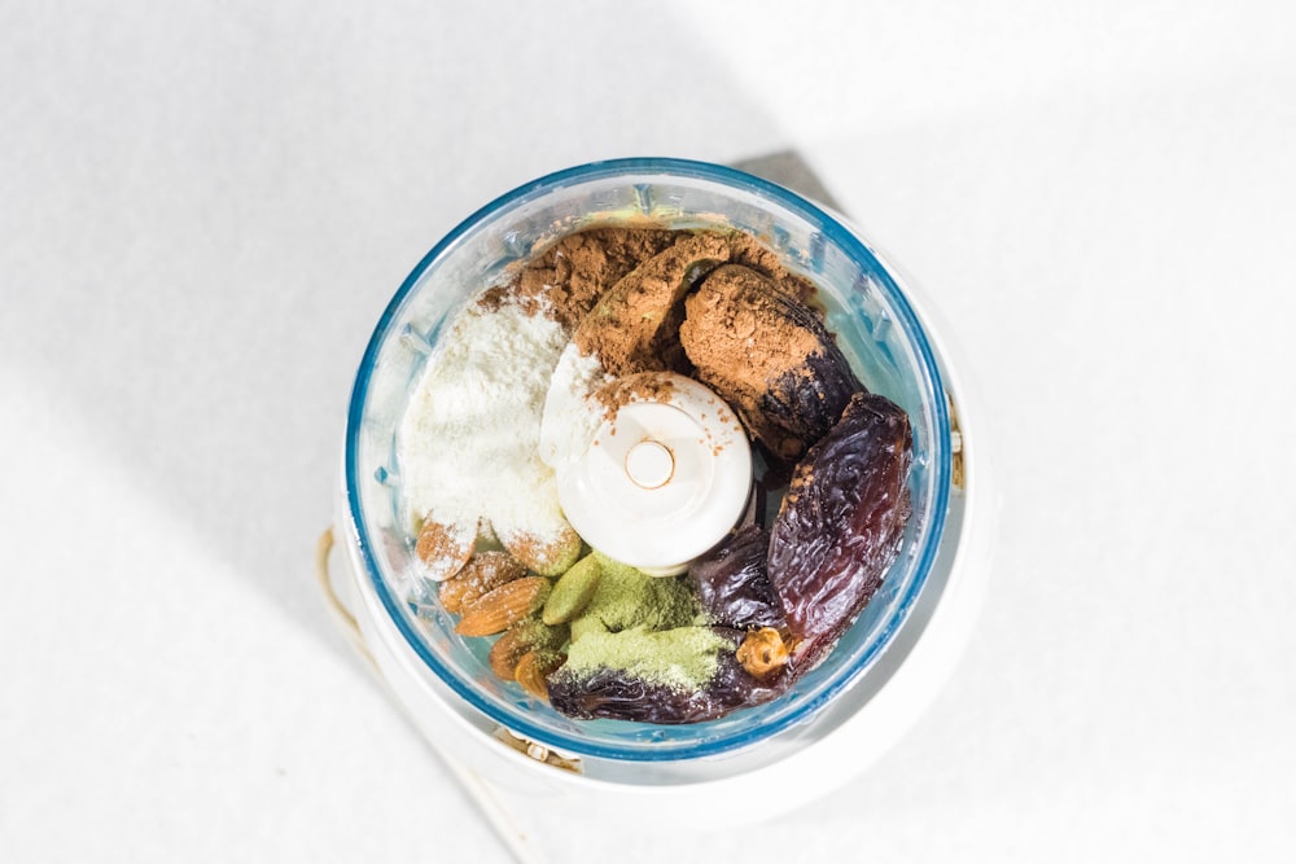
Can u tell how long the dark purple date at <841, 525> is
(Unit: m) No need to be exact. 0.05
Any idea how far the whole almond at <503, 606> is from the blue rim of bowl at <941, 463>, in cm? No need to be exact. 9
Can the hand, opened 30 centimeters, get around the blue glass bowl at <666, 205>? Yes.
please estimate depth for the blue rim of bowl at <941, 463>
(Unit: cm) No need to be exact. 29
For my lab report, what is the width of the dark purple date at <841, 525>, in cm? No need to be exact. 2
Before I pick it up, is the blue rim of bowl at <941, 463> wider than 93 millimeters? Yes.
